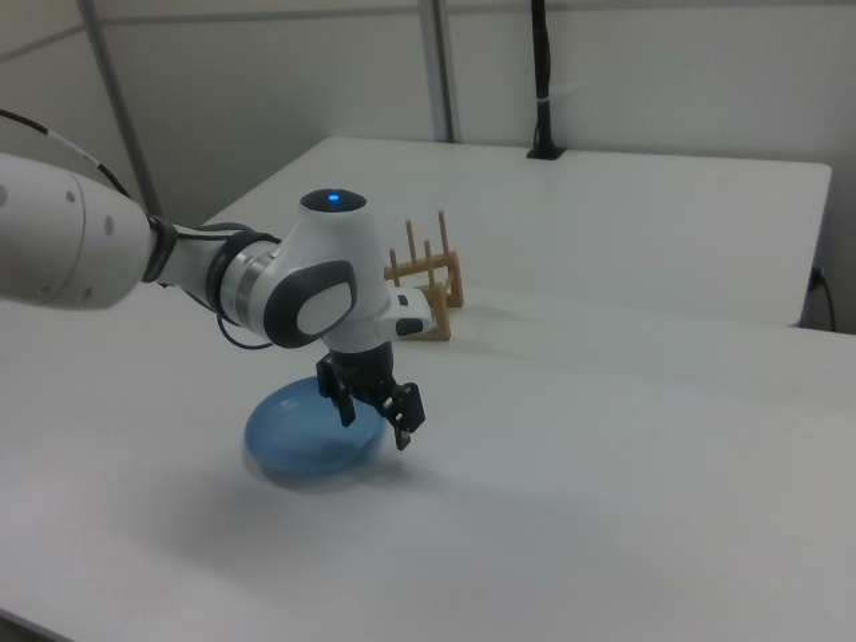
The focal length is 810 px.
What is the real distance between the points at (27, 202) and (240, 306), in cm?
26.9
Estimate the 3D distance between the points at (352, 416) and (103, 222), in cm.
52.2
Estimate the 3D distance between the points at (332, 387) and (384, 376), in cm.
11.9
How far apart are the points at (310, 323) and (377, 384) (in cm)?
18.1
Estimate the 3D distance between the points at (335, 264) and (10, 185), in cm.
32.7
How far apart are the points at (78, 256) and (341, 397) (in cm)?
46.5
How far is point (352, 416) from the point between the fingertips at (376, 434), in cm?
4.4
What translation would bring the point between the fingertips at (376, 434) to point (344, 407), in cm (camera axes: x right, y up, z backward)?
-4.2, 3.5, 0.0
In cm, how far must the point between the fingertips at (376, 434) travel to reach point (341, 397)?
7.3
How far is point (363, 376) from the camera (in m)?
0.947
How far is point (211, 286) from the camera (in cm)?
84.3
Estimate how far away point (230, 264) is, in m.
0.829
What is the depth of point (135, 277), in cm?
65.5
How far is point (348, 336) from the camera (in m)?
0.904
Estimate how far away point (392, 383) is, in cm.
98.0
